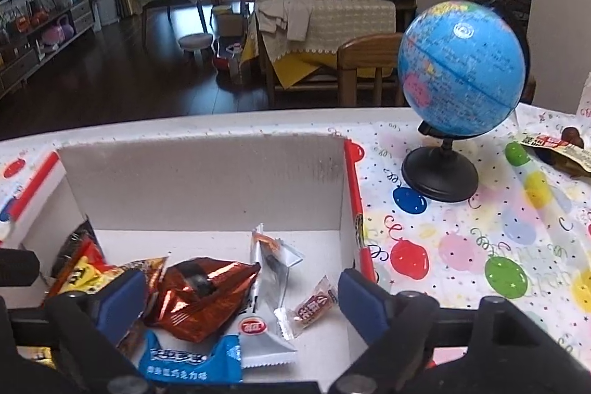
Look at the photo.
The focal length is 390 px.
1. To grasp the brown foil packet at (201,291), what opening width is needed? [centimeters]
5.8 cm
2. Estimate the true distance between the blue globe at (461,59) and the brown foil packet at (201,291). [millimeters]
286 mm
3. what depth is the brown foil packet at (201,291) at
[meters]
0.258 m
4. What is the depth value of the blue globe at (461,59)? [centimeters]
28.7 cm
